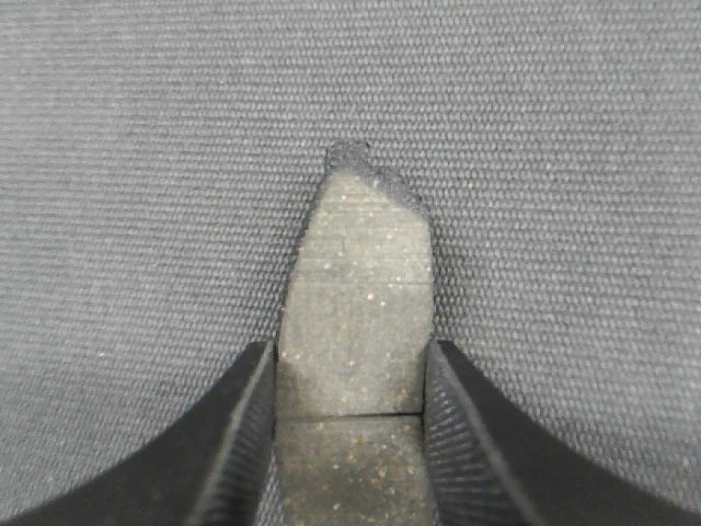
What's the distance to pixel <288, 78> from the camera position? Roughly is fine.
6 inches.
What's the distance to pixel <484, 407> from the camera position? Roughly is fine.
3 inches.
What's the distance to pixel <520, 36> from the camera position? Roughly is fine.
6 inches.
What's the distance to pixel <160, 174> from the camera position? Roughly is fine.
6 inches.
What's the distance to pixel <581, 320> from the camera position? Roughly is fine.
5 inches.
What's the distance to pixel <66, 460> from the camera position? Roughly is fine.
6 inches.
